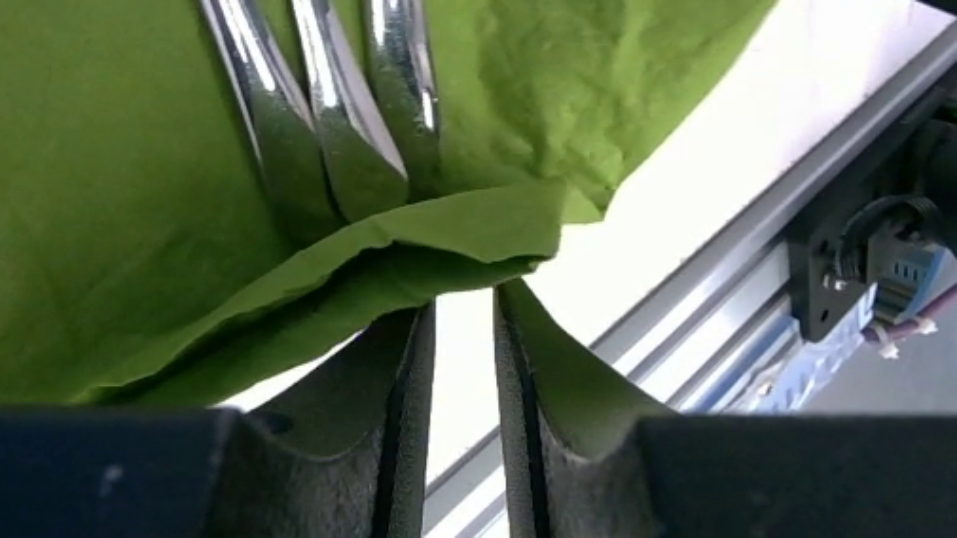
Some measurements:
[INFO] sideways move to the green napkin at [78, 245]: left by 6.4 centimetres
